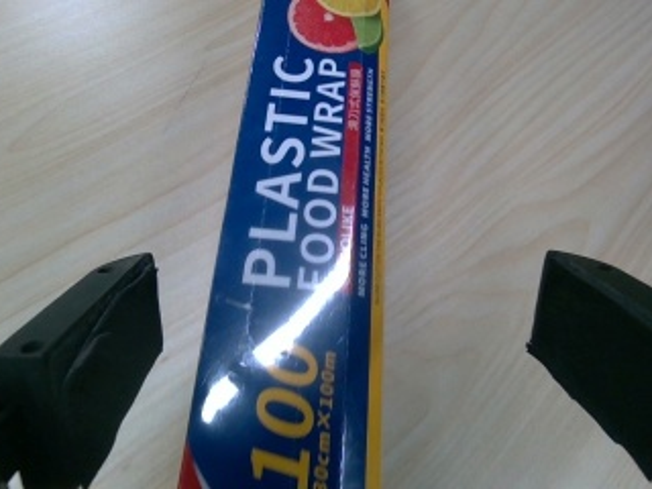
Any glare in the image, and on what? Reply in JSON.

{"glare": true, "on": "box"}

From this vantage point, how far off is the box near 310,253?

It's roughly 12.9 centimeters from the lens.

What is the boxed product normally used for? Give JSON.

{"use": "wrapping and covering food"}

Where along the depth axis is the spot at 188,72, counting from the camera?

20.5 centimeters from the camera.

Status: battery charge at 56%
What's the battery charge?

56%

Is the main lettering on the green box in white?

Yes, but the box is blue.

